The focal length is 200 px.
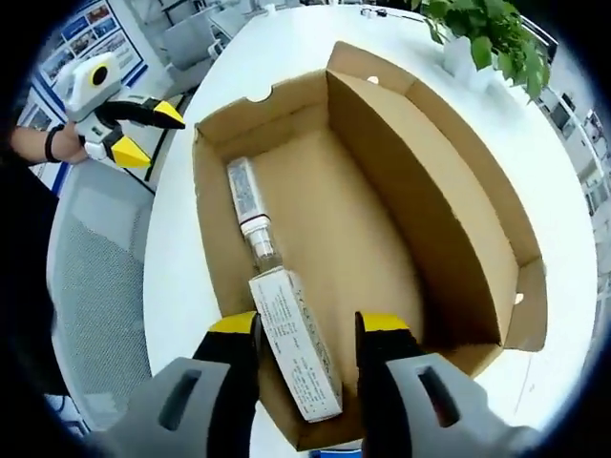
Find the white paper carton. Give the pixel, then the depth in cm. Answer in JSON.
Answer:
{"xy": [296, 358], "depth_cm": 11.0}

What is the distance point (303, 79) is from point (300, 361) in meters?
0.244

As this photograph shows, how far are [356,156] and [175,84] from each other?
2.038m

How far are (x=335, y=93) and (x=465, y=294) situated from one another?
0.220 m

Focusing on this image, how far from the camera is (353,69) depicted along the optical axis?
17.3 centimetres

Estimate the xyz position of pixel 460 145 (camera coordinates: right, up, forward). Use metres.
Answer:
(0.196, 0.102, 0.185)

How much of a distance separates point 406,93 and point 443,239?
0.234 meters

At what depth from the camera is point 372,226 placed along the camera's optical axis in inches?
7.67

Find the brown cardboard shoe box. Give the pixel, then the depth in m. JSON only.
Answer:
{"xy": [382, 229], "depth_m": 0.192}

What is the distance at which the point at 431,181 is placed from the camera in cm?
11.4

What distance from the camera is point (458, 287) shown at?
0.371 feet

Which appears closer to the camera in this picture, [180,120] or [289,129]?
[180,120]

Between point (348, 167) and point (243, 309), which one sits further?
point (348, 167)

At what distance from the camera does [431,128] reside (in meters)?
0.190

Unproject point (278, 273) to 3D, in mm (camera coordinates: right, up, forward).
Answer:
(-19, -32, 133)

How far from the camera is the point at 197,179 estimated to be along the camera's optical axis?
0.139 m

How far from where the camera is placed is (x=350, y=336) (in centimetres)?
16.3

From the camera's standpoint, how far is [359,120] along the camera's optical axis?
0.168m

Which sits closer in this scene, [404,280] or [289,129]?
[404,280]
